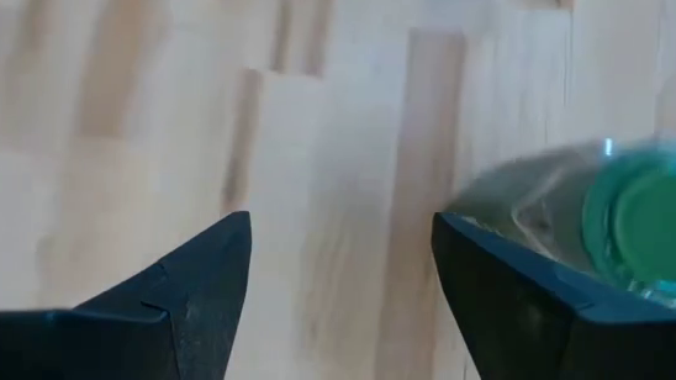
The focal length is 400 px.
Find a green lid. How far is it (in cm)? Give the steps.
Pixel: (639, 196)
Edge pixels: (637, 153), (637, 280)
Apparent size = 280 − 153 = 127 px
True size ≈ 3.2 cm
Distance = focal length × true size ÷ apparent size = 400 × 3.2 ÷ 127 = 10.1 cm
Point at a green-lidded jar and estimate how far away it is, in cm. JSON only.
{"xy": [590, 201], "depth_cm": 10.2}
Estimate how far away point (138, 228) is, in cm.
21.0
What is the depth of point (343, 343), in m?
0.199
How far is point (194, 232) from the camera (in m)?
0.209
